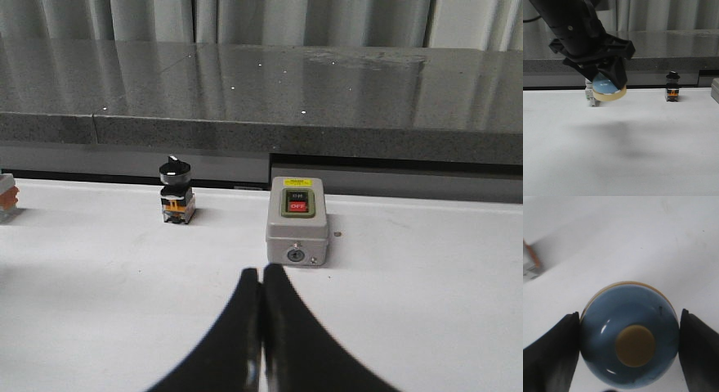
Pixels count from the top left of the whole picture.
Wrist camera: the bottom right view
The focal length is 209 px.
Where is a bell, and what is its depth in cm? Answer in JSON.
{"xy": [630, 338], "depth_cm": 9.9}
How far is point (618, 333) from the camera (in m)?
0.101
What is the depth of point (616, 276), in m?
0.243
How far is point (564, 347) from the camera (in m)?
0.096
